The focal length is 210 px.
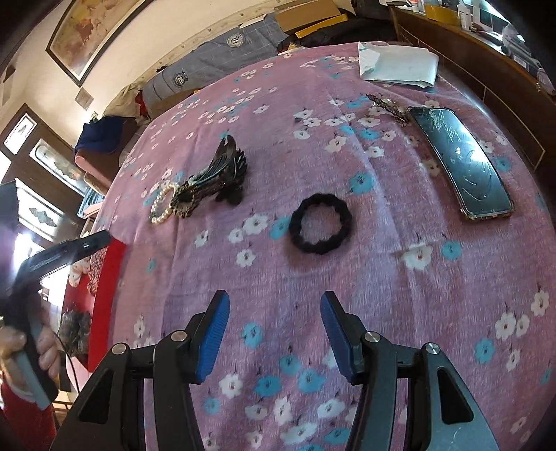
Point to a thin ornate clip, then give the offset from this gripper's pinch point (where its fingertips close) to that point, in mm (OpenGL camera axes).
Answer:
(387, 105), offset (144, 207, -75)

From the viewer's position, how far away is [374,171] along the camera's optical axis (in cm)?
18.3

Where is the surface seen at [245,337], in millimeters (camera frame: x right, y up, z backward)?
(-25, -83, -166)

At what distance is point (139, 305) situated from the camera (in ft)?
0.764

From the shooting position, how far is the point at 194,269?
0.219m

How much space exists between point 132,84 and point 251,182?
2.295 metres

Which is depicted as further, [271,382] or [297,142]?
[297,142]

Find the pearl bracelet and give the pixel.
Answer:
[161, 205]

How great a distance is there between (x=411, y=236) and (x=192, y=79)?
180.3 centimetres

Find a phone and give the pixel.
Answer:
(462, 160)

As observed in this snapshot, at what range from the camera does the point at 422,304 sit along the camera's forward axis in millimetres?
123

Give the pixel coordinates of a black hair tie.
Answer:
[320, 223]

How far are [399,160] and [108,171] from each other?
2.036 m

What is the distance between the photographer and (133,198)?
0.369m

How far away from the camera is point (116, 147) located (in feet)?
4.483

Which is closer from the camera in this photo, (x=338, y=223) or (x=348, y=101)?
(x=338, y=223)

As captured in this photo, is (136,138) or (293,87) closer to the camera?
(293,87)

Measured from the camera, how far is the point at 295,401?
0.417 ft

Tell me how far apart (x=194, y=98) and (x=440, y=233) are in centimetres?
68.4

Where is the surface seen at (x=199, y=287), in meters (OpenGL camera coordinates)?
(-0.077, -0.049, -0.207)

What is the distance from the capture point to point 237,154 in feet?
0.789
